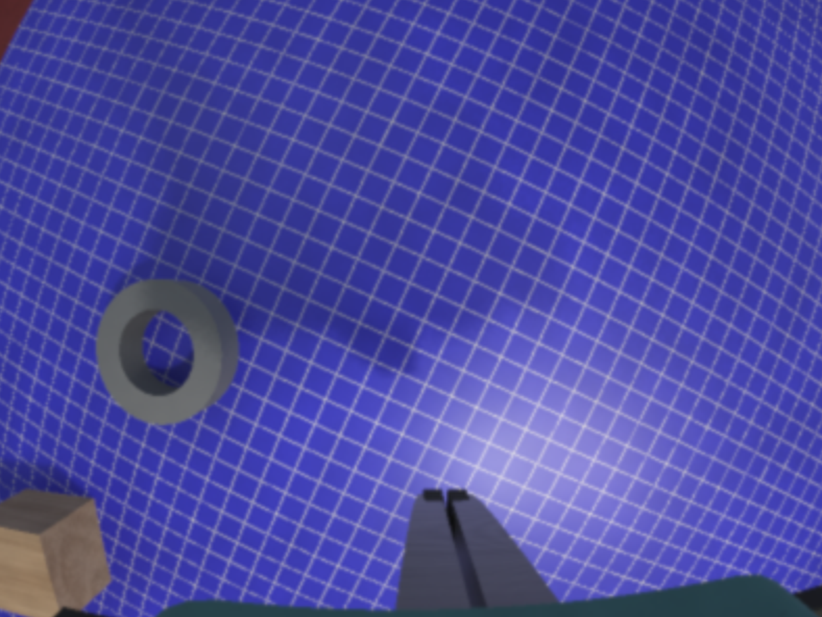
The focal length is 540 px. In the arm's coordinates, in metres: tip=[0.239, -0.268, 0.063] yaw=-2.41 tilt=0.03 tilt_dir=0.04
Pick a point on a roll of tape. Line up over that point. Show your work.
Roll of tape: at (130, 355)
Where the gripper would land: (434, 433)
Gap right in the image ≈ -0.117 m
Gap up in the image ≈ 0.031 m
Image right, in the arm's axes = (cos(yaw), sin(yaw)) = (cos(-2.41), sin(-2.41)) = (-0.744, -0.668)
Image up, in the arm's axes = (-sin(yaw), cos(yaw)) = (0.668, -0.744)
Move = gap right × image right + gap up × image up = -0.117 × (-0.744, -0.668) + 0.031 × (0.668, -0.744) = (0.108, 0.055) m
New position = tip + move = (0.239, -0.268) + (0.108, 0.055) = (0.347, -0.213) m
Length of the move = √(0.108² + 0.055²) = 0.121 m
Lined up already (within 0.02 m)? 0.121 ≥ 0.02, so no
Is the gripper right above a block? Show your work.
Block: at (40, 553)
Where the gripper would land: (434, 433)
Gap right in the image ≈ -0.153 m
Gap up in the image ≈ -0.044 m
Image right, in the arm's axes = (cos(yaw), sin(yaw)) = (cos(-2.41), sin(-2.41)) = (-0.744, -0.668)
Image up, in the arm's axes = (-sin(yaw), cos(yaw)) = (0.668, -0.744)
Move = gap right × image right + gap up × image up = -0.153 × (-0.744, -0.668) + (-0.044) × (0.668, -0.744) = (0.084, 0.135) m
New position = tip + move = (0.239, -0.268) + (0.084, 0.135) = (0.323, -0.133) m
Length of the move = √(0.084² + 0.135²) = 0.159 m
Lined up (within 0.02 m)? 0.159 ≥ 0.02, so no
